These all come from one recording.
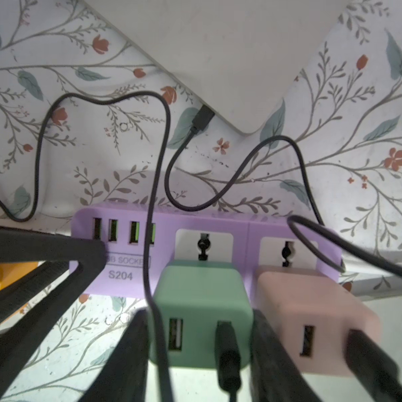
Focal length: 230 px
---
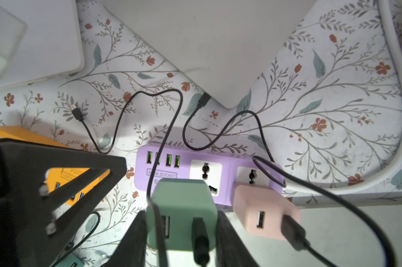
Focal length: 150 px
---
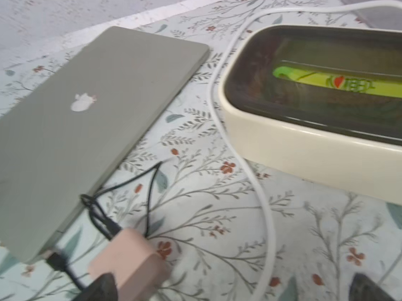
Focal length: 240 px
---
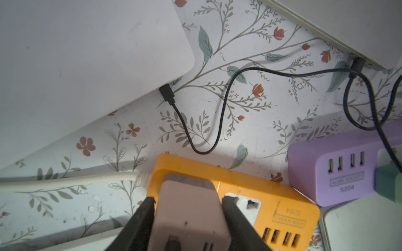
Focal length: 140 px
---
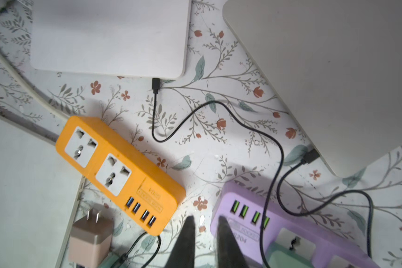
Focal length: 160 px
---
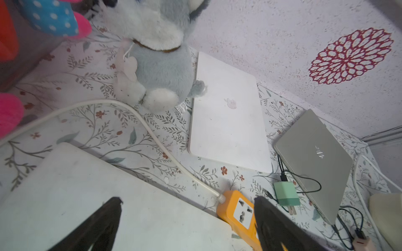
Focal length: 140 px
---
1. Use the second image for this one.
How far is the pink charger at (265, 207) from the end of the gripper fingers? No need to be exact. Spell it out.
Seven centimetres.
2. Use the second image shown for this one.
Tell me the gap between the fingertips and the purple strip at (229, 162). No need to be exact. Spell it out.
Nine centimetres.
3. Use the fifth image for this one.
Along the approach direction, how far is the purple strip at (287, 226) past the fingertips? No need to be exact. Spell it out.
Four centimetres.
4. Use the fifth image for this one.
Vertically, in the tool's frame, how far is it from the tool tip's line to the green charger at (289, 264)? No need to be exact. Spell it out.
Down six centimetres.
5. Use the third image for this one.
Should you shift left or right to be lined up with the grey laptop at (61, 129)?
Left.
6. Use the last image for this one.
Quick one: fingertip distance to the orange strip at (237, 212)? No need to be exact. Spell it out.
Eighteen centimetres.
